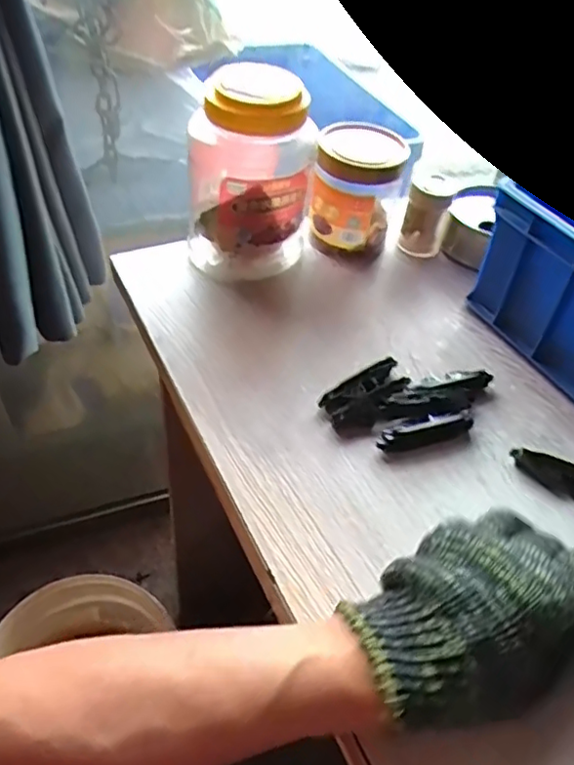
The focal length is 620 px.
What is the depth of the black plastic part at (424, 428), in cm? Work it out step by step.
Edge pixels: (376, 442), (473, 422)
Physical span ≈ 7.6 cm
Span in pixels = √((473 − 376)² + (442 − 422)²) = 99 px
Distance from the camera = focal length × physical span ÷ span in pixels = 620 × 7.6 ÷ 99 = 47.6 cm
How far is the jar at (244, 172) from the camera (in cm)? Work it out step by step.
Edge pixels: (253, 62), (253, 280)
Physical span ≈ 20.2 cm
Span in pixels = 280 − 62 = 218 px
Distance from the camera = focal length × physical span ÷ span in pixels = 620 × 20.2 ÷ 218 = 57.4 cm
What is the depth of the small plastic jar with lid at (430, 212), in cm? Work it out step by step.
Edge pixels: (438, 173), (413, 257)
Physical span ≈ 9.1 cm
Span in pixels = √((438 − 413)² + (257 − 173)²) = 88 px
Distance from the camera = focal length × physical span ÷ span in pixels = 620 × 9.1 ÷ 88 = 64.1 cm
